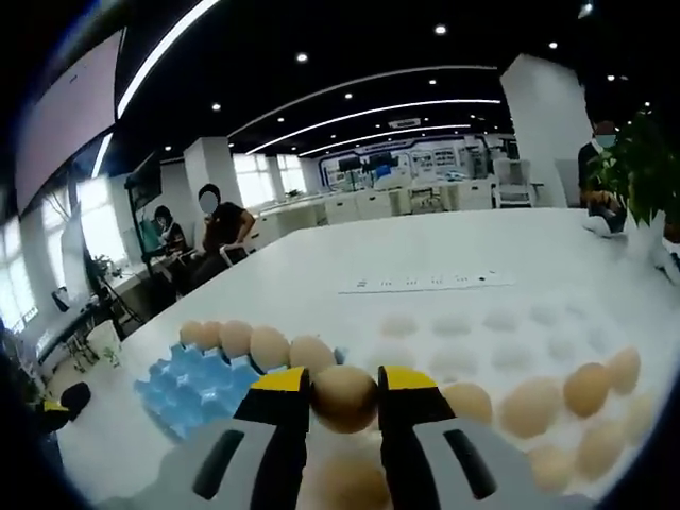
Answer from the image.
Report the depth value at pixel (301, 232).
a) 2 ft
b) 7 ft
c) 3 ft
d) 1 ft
c
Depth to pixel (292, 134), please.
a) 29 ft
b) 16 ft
b
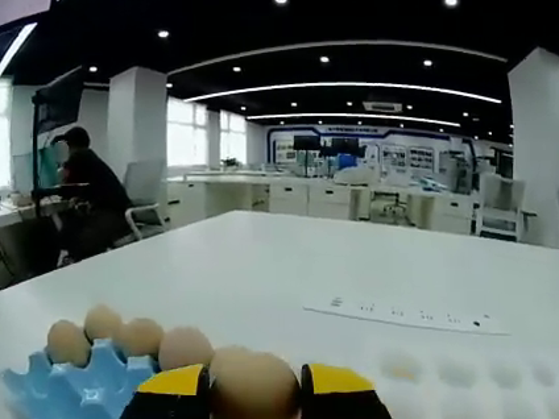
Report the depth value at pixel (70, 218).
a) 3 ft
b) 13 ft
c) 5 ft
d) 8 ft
c
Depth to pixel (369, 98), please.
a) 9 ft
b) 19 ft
b
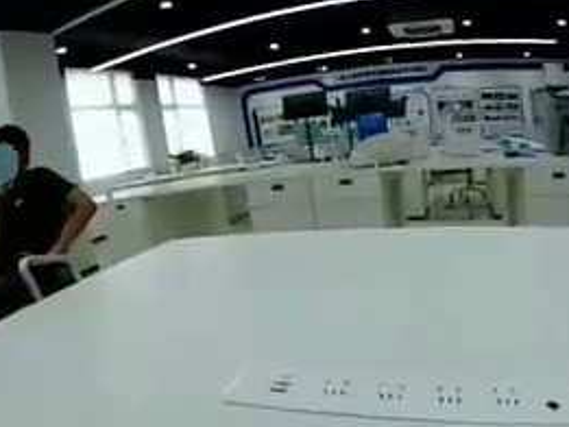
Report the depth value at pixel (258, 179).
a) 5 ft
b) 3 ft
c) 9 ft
c
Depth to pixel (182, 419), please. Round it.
1 ft
